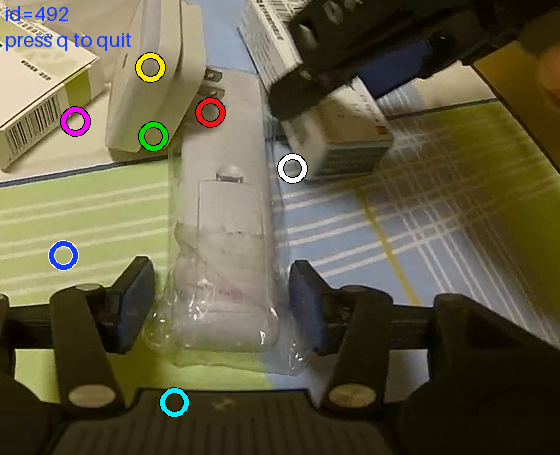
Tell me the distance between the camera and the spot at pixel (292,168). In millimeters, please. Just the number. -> 212
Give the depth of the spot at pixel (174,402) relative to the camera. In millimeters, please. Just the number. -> 64
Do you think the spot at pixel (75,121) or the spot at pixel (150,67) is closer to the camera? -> spot at pixel (150,67)
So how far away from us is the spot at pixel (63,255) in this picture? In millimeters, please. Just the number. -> 166
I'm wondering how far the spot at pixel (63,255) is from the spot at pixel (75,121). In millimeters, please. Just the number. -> 75
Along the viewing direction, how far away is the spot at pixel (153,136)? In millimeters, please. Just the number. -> 187
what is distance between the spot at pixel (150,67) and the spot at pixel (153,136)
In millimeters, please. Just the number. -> 38
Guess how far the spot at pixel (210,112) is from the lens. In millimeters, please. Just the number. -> 189
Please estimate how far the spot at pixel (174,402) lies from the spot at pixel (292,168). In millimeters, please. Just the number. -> 160
